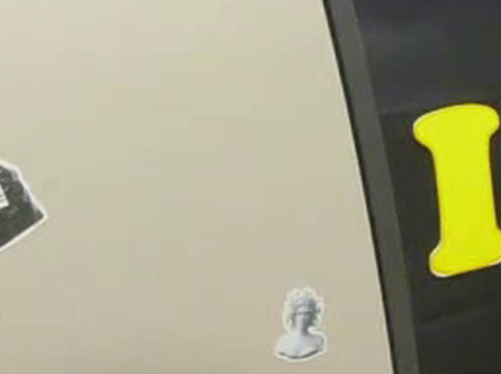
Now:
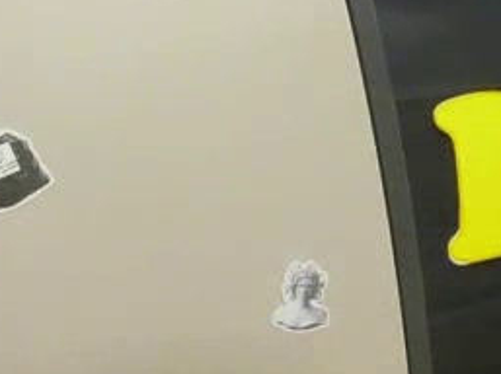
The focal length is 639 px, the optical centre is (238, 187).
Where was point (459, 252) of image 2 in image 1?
[441, 264]
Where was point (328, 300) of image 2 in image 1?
[325, 327]
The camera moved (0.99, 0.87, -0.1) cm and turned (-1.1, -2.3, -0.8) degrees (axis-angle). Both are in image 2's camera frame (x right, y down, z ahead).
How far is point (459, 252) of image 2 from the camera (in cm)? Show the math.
Same point in image 1: (441, 264)
Lens distortion: too large to triangulate
Depth ≈ 97.5 cm
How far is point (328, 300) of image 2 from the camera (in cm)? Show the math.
Same point in image 1: (325, 327)
Lens distortion: too large to triangulate
Depth ≈ 36.4 cm
